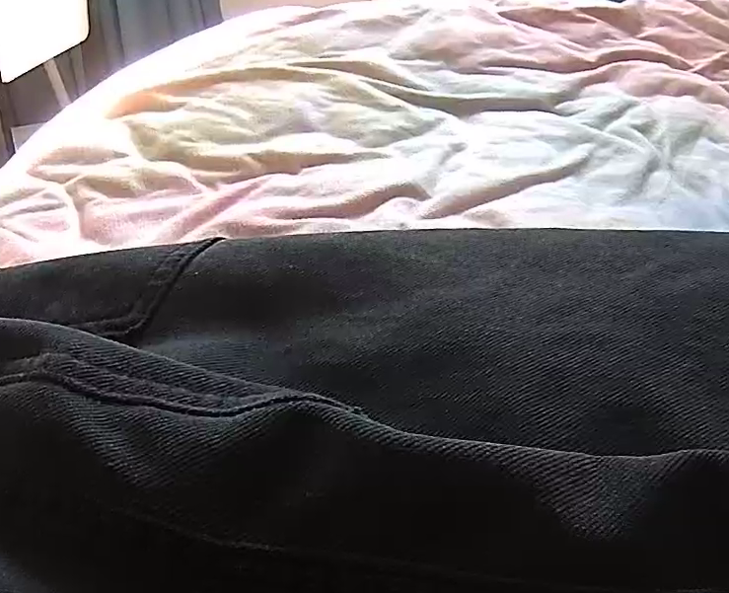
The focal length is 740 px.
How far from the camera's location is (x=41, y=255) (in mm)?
359

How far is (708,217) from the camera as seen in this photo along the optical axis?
0.322 m

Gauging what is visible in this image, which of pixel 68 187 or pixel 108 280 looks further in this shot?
pixel 68 187

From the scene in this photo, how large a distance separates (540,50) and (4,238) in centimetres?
39.3

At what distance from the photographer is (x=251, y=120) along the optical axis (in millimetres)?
457

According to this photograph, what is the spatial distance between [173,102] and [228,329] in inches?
12.73

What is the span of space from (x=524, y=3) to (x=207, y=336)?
0.511 metres

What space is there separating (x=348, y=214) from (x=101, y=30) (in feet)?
5.486

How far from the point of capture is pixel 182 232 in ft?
1.140

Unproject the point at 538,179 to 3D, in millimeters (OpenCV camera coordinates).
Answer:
(86, -61, 364)

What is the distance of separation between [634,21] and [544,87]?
0.611 ft

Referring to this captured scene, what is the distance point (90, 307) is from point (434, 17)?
1.440 feet

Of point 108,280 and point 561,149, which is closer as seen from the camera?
point 108,280

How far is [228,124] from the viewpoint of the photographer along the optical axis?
455 millimetres

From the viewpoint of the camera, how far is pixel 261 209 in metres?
0.348

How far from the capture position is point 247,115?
0.464 metres

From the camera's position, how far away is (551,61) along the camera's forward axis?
51.9 cm

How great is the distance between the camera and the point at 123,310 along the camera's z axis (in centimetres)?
24.4

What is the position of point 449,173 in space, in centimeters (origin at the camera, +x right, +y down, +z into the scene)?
(4.2, -6.4, 37.8)

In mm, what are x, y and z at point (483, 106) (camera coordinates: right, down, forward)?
(73, -124, 461)
